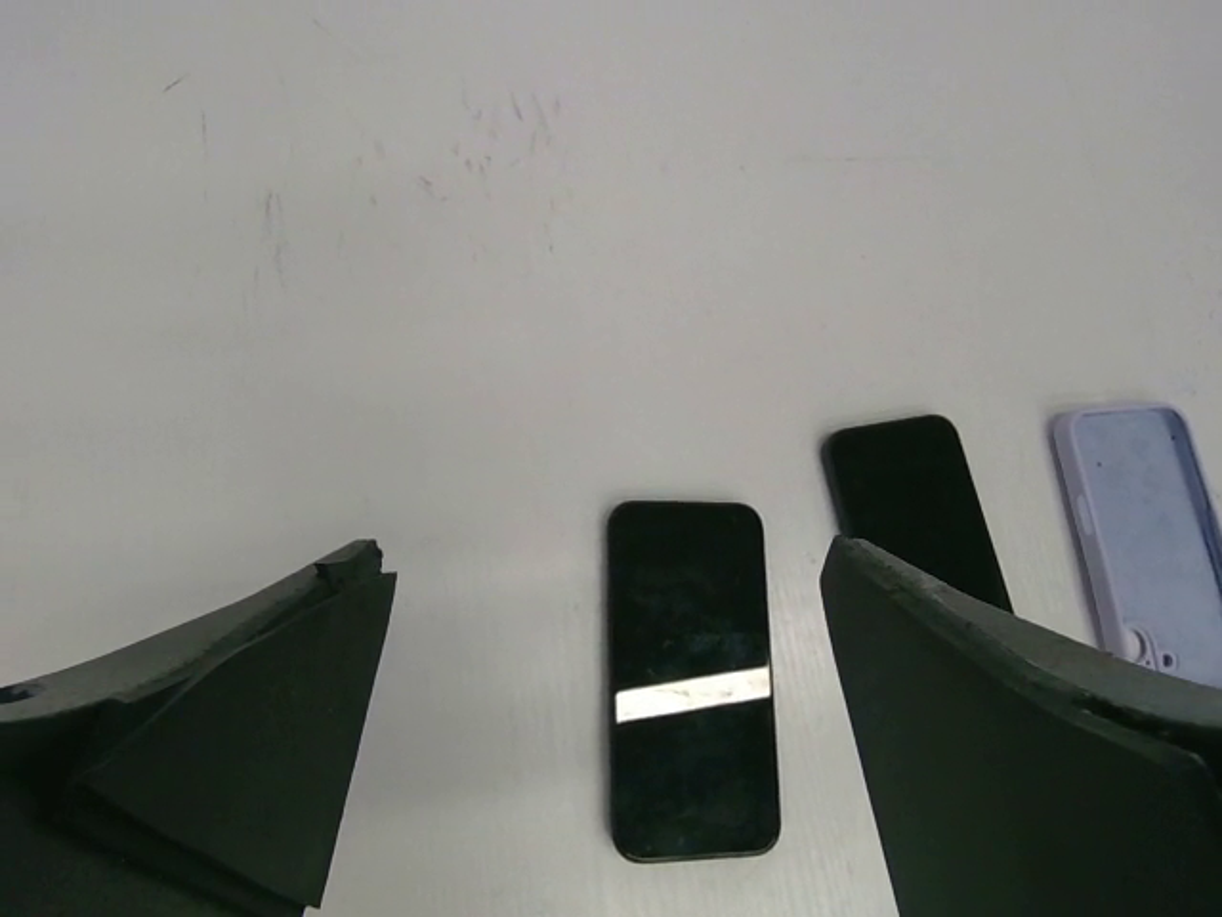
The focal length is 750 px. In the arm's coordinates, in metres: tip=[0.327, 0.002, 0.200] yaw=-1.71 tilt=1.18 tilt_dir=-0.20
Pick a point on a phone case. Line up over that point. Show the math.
Phone case: pixel (1142, 520)
Where the gripper would land: (552, 630)
Gap right in the picture ≈ 0.290 m
Gap up in the picture ≈ 0.058 m
Picture right, in the arm's axes = (cos(yaw), sin(yaw)) = (cos(-1.71), sin(-1.71)) = (-0.139, -0.990)
Picture up, in the arm's axes = (-sin(yaw), cos(yaw)) = (0.990, -0.139)
Move = gap right * picture right + gap up * picture up = 0.290 * (-0.139, -0.990) + 0.058 * (0.990, -0.139) = (0.017, -0.295) m
Target = tip + move = (0.327, 0.002) + (0.017, -0.295) = (0.344, -0.293) m
Distance to move = sqrt(0.017^2 + (-0.295)^2) = 0.295 m
Already lined up (within 0.02 m)? 0.295 >= 0.02, so no
